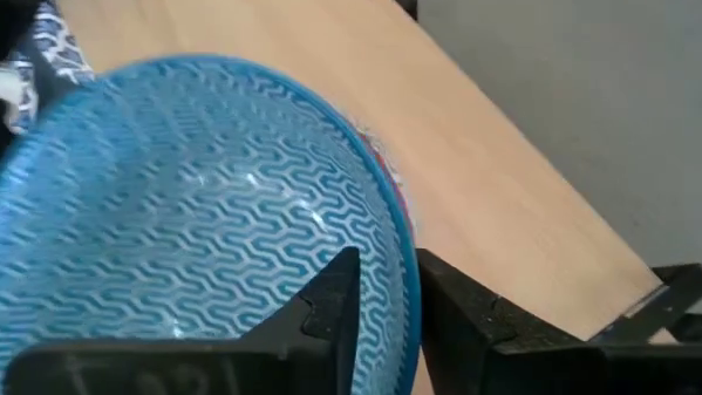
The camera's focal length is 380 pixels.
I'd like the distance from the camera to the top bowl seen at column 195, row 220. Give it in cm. 14.6 centimeters
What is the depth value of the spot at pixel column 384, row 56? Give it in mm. 244 millimeters
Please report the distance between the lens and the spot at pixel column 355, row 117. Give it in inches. 9.3 inches
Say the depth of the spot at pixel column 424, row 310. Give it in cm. 9.3 centimeters
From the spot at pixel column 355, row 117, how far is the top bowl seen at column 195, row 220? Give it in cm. 12.5 centimeters
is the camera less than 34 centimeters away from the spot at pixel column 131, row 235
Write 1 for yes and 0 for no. 1
